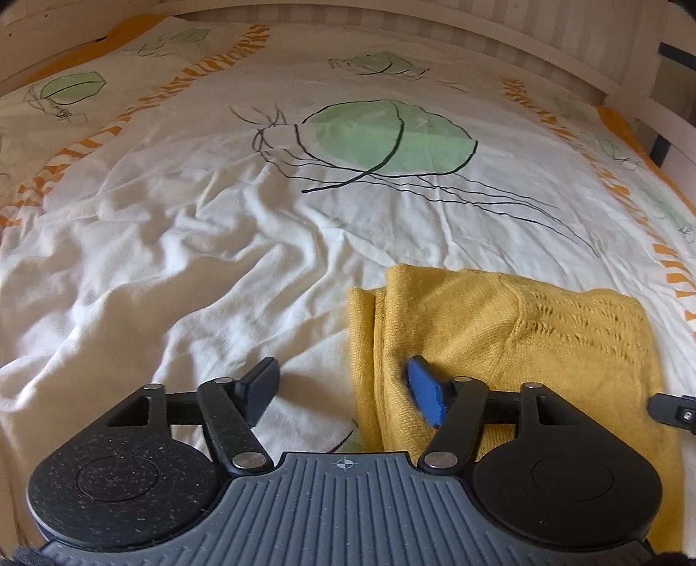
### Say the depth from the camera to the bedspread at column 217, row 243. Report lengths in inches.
7.6 in

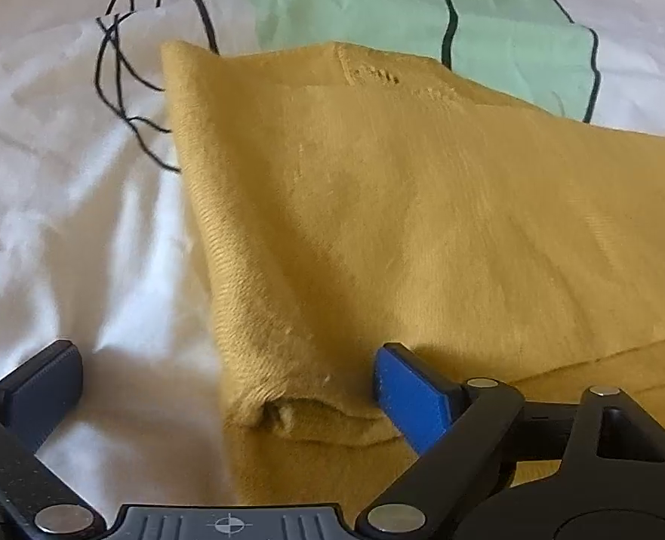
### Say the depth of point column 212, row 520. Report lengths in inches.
2.5 in

